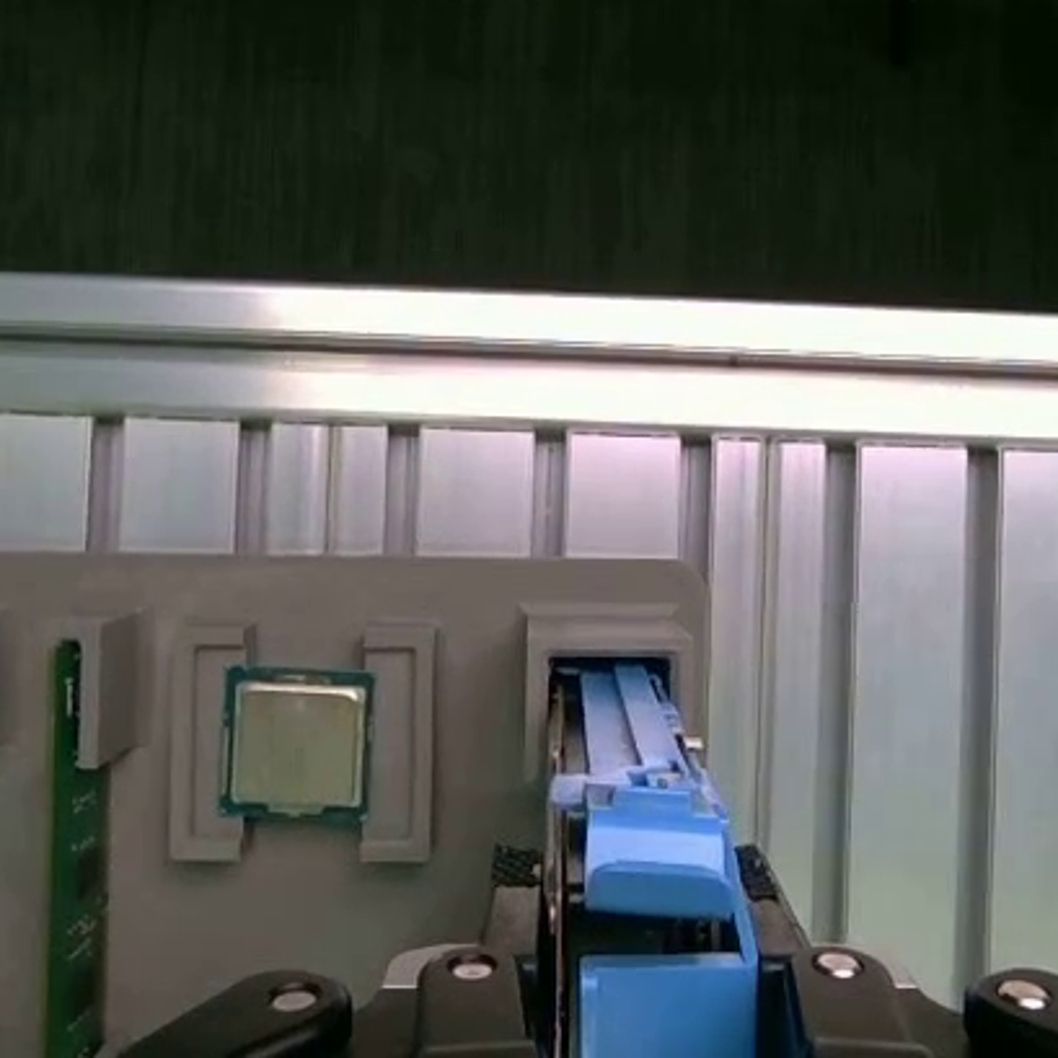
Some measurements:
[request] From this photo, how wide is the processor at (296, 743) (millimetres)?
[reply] roughly 36 millimetres
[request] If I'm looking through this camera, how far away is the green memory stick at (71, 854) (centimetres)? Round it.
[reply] roughly 24 centimetres
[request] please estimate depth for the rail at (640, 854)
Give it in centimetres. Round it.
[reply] roughly 13 centimetres
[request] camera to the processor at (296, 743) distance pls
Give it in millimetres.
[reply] roughly 251 millimetres
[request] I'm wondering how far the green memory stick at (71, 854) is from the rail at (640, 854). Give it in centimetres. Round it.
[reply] roughly 18 centimetres
